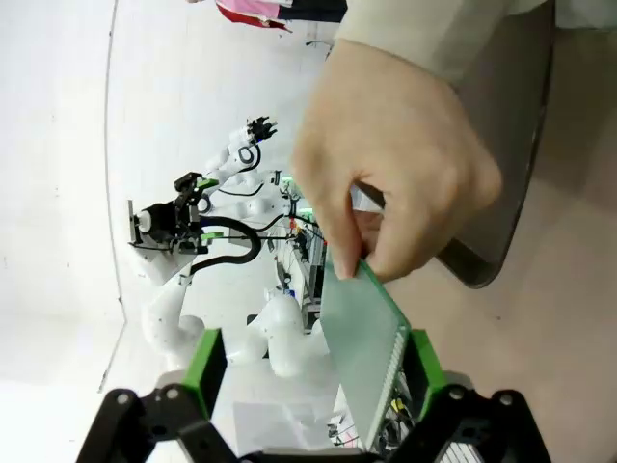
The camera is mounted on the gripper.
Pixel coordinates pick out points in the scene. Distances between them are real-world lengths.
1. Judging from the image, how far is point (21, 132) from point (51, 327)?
~2.2 meters
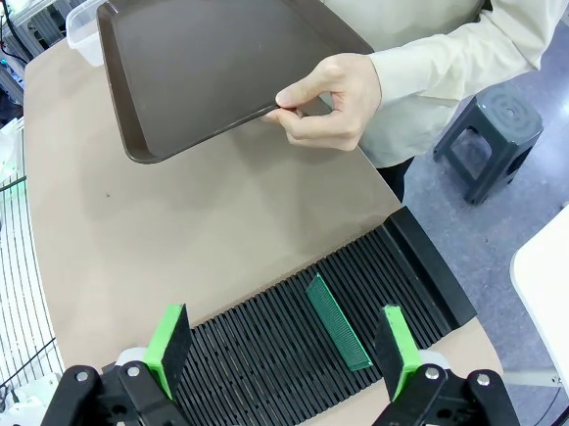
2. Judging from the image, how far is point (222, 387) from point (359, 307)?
~0.2 meters
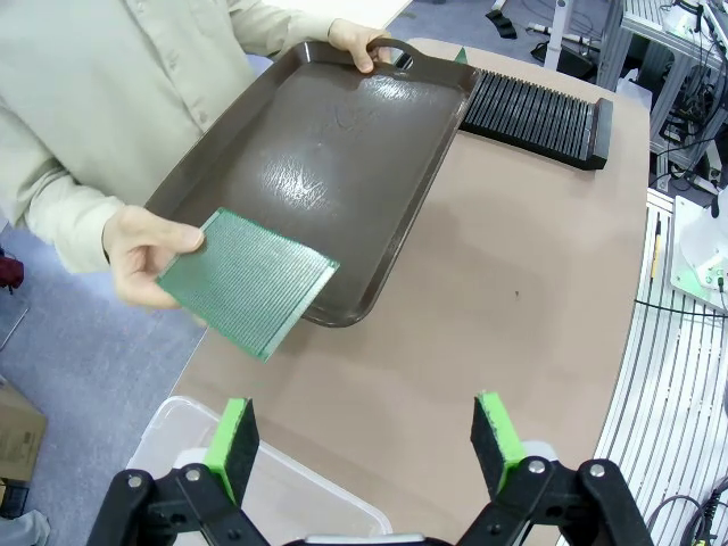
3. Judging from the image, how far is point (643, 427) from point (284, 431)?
~0.6 meters
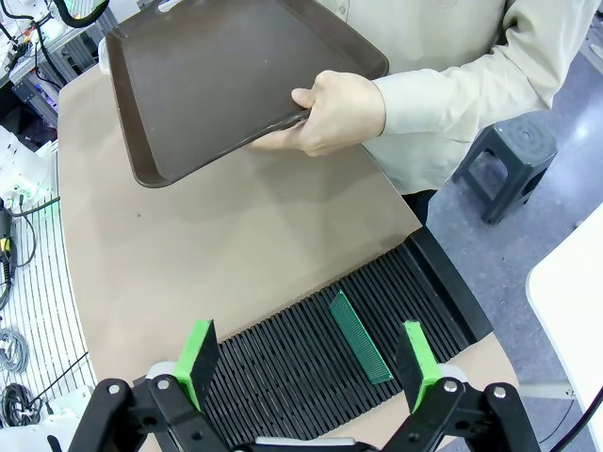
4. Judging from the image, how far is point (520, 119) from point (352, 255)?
~1.2 meters
